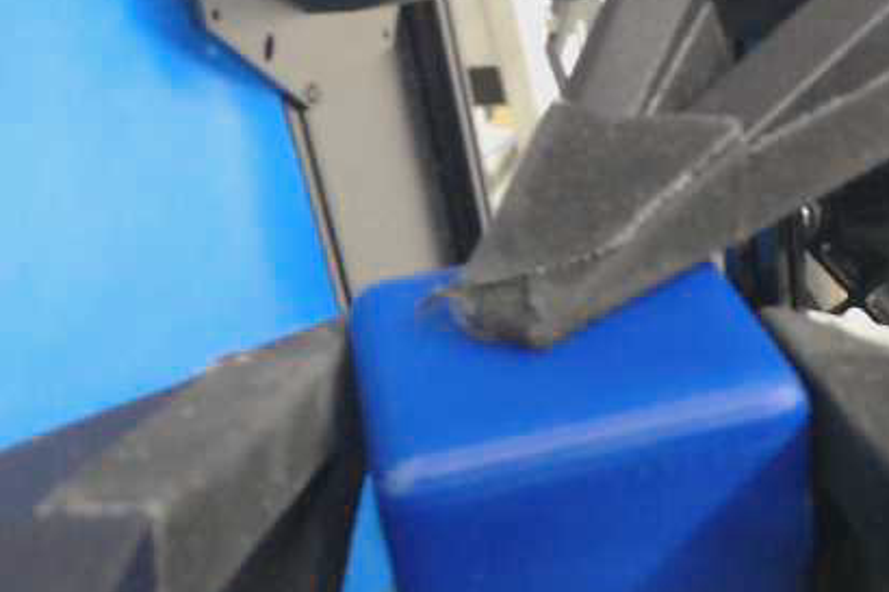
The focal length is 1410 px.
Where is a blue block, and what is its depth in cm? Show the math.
Pixel: (595, 499)
Endpoints: (382, 514), (806, 494)
Apparent span = √((806 - 382)² + (514 - 494)²) = 424 px
Real span ≈ 3.9 cm
Distance from the camera = focal length × real span / apparent span = 1410 × 3.9 / 424 = 13.0 cm
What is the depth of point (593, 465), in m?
0.123
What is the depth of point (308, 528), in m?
0.139
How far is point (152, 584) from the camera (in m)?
0.097
